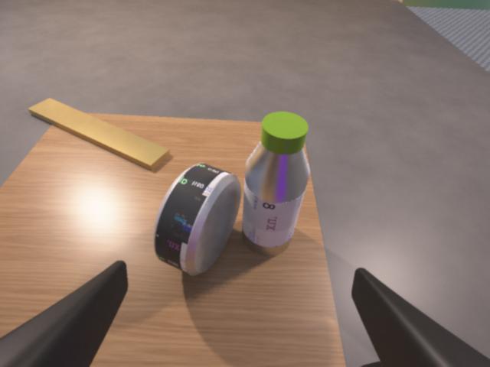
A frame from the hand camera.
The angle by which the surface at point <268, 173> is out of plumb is 24°.
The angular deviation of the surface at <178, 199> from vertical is 66°.
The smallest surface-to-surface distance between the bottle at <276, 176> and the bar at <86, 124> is 13 cm.
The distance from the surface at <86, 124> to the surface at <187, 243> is 27 cm.
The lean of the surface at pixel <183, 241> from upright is 32°.
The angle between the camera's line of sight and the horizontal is 46°.
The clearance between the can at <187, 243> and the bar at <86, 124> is 9 cm.
